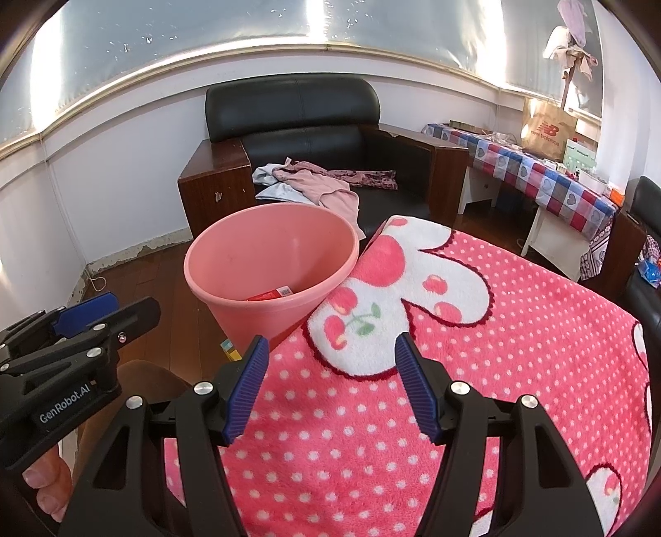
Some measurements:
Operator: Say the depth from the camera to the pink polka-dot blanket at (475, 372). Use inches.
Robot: It's about 7.9 inches away.
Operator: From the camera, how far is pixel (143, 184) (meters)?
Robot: About 1.016 meters from the camera.
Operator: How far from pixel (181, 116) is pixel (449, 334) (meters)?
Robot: Just about 1.351 meters.
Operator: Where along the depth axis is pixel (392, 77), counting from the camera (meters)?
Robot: The depth is 1.125 meters.
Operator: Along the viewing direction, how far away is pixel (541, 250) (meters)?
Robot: The camera is 1.028 meters from pixel (541, 250).
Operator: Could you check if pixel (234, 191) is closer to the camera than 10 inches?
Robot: No
